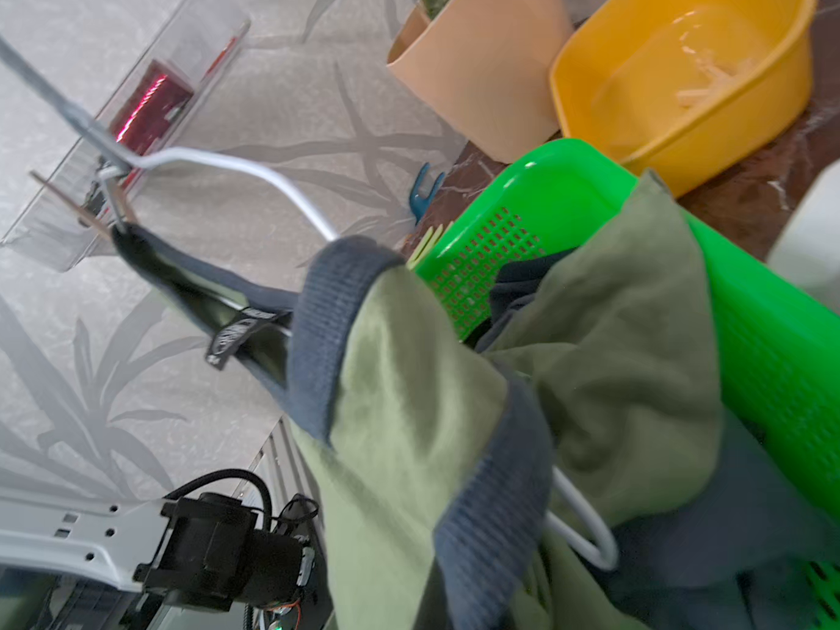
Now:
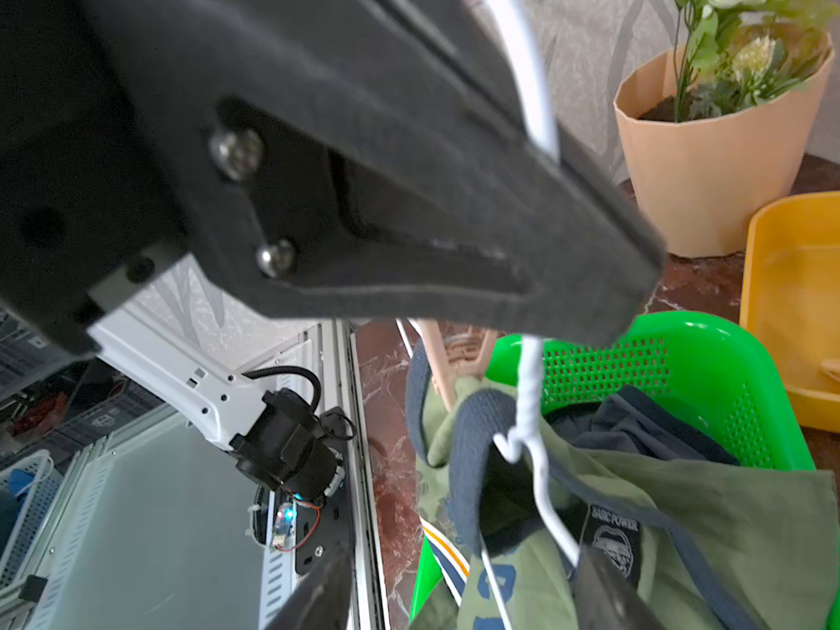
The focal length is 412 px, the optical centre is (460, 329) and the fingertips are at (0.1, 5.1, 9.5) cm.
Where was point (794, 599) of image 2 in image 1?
[675, 305]
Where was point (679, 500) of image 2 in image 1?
[560, 320]
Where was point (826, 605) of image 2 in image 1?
[703, 284]
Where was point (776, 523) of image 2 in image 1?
[634, 258]
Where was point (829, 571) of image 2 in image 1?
[692, 255]
